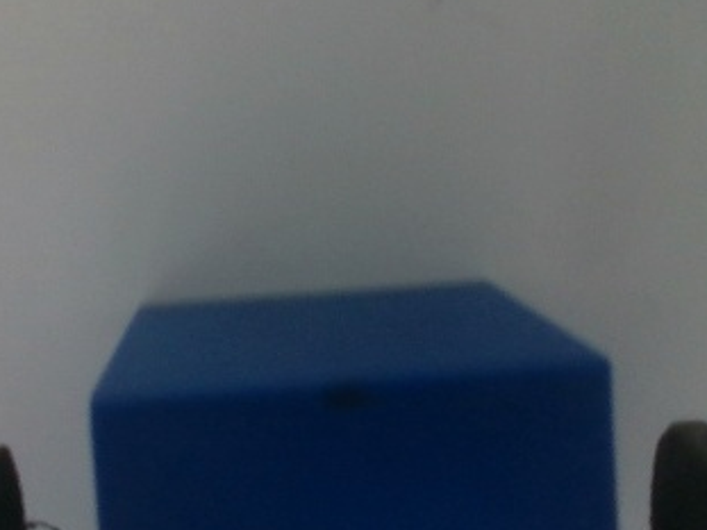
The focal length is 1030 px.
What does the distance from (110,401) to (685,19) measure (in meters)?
0.107

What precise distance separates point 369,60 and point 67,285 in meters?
0.057

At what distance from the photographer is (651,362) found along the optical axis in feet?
0.534

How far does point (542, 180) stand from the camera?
0.521 feet

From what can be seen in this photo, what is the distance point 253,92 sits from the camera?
6.03 inches

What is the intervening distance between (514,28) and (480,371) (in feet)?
0.228

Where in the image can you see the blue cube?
[355,474]

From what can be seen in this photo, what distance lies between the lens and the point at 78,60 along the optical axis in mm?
150

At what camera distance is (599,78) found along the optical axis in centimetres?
15.9

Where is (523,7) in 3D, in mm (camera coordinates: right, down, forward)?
(26, -39, 157)

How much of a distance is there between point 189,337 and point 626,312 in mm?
69

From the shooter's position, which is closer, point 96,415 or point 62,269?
point 96,415

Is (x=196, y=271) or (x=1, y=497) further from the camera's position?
(x=196, y=271)

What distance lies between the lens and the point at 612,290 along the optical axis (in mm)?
161

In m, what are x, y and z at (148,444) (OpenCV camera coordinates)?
(-0.020, 0.018, 0.102)

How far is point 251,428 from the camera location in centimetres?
10.3

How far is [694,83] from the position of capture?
16.0 centimetres
